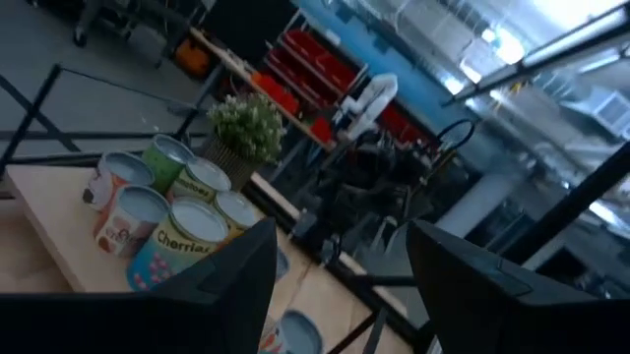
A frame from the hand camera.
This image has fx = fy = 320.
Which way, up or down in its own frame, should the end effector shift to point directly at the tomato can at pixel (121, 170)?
Down

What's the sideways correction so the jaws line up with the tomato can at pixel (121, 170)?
25.8 cm left

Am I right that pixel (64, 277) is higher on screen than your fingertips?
No

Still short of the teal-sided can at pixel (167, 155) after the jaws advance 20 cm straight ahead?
Yes

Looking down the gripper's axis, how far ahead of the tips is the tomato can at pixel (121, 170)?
28.2 cm

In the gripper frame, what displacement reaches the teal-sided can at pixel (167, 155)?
21.7 cm left / 6.2 cm down / 32.6 cm forward

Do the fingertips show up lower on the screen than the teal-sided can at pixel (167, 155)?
Yes

